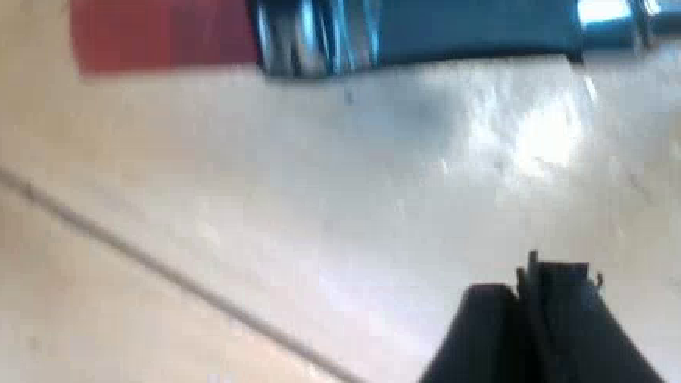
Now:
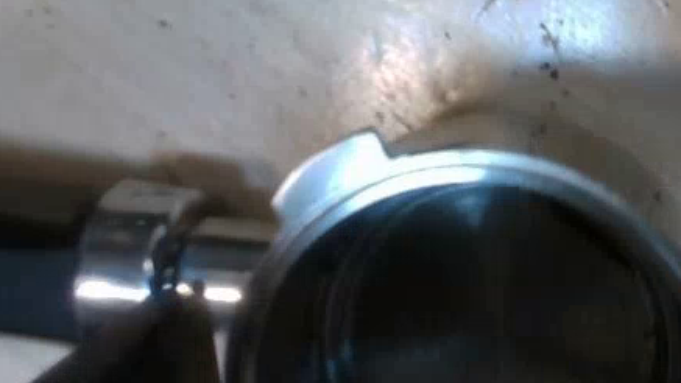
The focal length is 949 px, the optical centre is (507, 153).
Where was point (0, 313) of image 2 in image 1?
[516, 38]
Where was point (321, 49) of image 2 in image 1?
out of view
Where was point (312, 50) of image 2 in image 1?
out of view
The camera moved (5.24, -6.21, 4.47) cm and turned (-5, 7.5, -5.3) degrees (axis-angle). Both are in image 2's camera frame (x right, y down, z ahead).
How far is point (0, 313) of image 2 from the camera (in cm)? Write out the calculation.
Match in image 1: (516, 38)
Lens distortion: small
Without the rotation = (516, 38) rotated by (5, -7.5, 5.3) degrees = (405, -53)
Parallax in x = 405 - 0 = 405 px
Pixels from centre = 405 - 507 = -102 px
Depth = (focal length * move right - pixels from centre * move ahead) / parallax = (949 * 5.24 - (-102) * 4.47) / 405 = (4972.76 - (-455.94)) / 405 = 5428.7 / 405 = 13.4 cm
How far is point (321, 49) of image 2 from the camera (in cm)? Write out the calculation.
Match in image 1: out of view, so can't triangulate
Depth: about 14.4 cm
